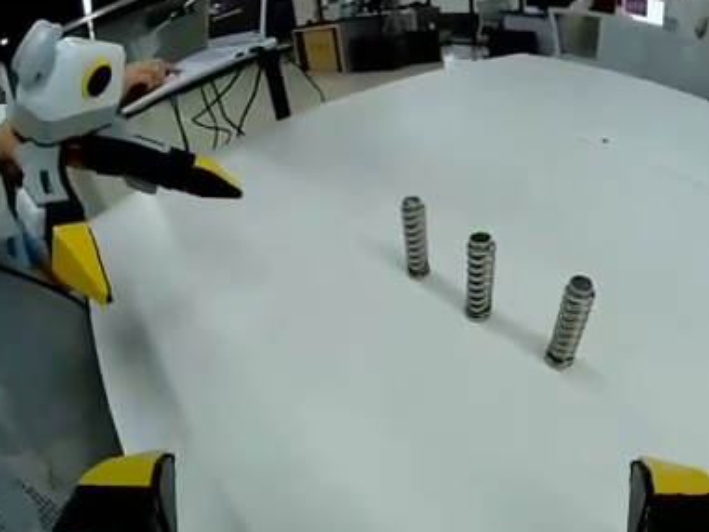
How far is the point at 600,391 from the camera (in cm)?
17.5

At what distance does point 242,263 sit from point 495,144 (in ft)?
1.062

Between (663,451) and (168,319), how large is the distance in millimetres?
345

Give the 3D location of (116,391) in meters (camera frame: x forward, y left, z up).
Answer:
(0.239, 0.176, -0.087)

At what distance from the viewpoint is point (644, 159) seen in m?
0.378

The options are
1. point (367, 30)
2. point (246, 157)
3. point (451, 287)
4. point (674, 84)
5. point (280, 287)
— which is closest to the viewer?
point (451, 287)

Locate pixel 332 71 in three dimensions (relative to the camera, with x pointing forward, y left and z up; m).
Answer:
(4.812, 0.345, 2.591)

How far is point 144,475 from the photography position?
0.069m

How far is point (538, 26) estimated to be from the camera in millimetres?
3619

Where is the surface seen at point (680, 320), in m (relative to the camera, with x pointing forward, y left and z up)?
(0.195, -0.215, -0.033)

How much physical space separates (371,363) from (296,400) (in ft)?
0.158

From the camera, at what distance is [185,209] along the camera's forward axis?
0.450m

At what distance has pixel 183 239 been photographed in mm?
391

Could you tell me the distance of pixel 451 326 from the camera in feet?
0.770

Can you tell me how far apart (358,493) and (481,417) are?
0.239 feet

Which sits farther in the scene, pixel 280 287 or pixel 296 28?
pixel 296 28

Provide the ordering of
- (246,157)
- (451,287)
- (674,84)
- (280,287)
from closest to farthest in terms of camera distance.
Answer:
1. (451,287)
2. (280,287)
3. (246,157)
4. (674,84)

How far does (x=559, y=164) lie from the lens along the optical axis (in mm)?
382

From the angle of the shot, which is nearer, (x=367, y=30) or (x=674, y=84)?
(x=674, y=84)

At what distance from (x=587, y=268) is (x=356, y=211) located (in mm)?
207

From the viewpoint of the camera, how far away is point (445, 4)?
15.691 feet

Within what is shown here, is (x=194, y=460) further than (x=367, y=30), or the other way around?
(x=367, y=30)

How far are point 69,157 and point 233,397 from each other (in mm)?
214
